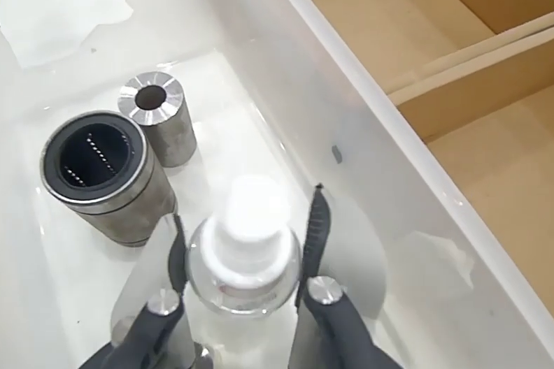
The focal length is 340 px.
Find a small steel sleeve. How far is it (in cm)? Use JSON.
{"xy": [159, 117], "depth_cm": 18.8}
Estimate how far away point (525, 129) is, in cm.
23.8
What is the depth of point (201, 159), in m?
0.234
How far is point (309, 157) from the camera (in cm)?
21.2
